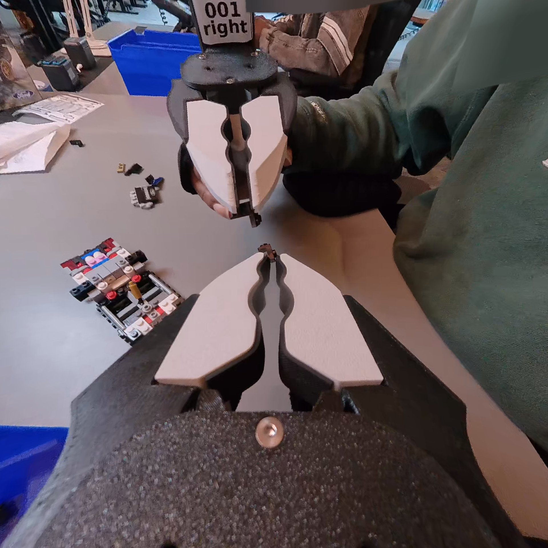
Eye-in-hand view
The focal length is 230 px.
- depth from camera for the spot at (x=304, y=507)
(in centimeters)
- I'd estimate 3.9 centimeters.
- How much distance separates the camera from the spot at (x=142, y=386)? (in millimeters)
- I'd say 61 millimeters.
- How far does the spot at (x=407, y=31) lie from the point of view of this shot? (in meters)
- It's roughly 2.869 meters from the lens.
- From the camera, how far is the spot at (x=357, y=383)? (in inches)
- Roughly 2.5 inches.
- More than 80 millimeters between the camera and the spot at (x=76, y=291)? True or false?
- True
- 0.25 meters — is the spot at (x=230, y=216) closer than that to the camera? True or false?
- True
